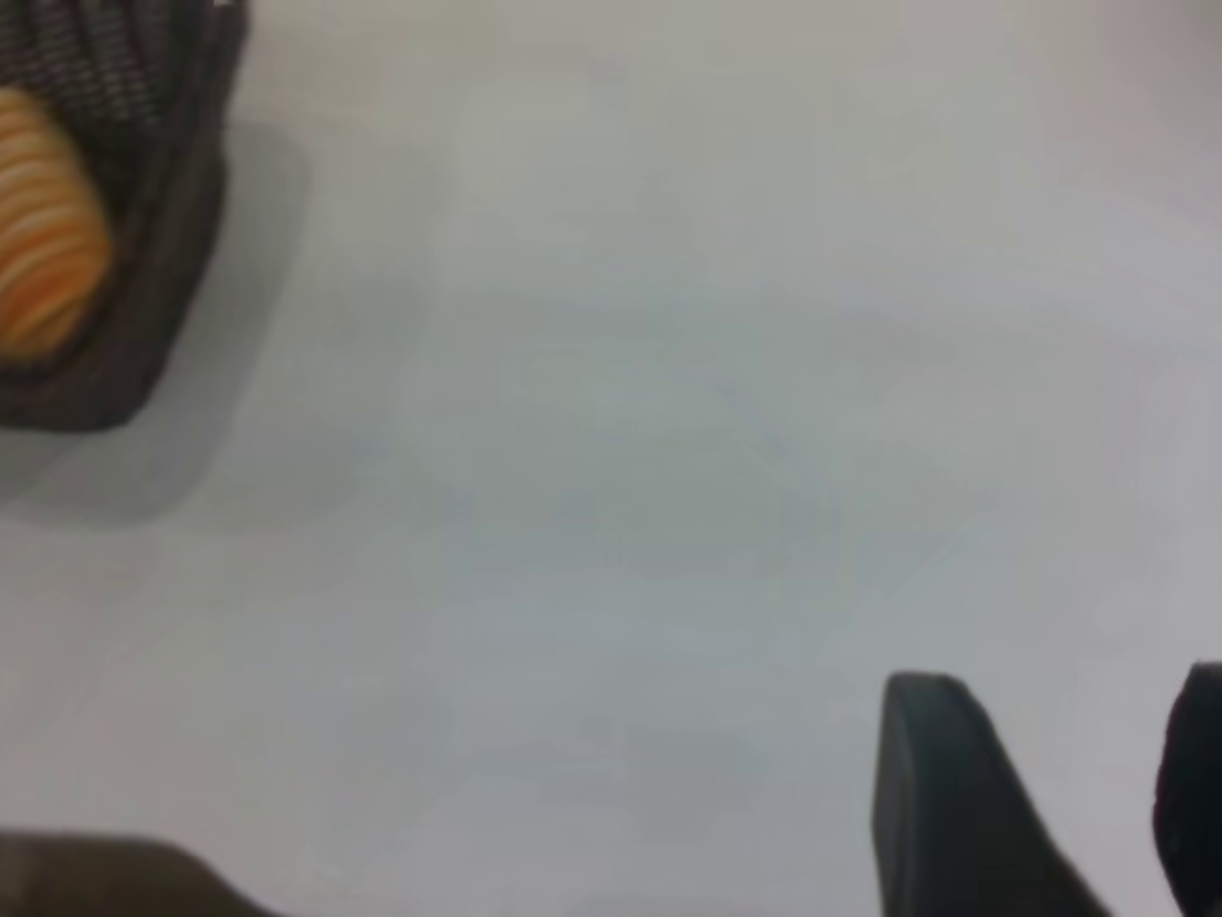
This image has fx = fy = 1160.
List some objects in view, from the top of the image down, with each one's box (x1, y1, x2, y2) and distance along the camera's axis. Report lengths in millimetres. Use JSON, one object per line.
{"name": "dark mesh basket", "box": [0, 0, 248, 432], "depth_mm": 482}
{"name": "orange bread roll", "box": [0, 88, 113, 359], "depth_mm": 417}

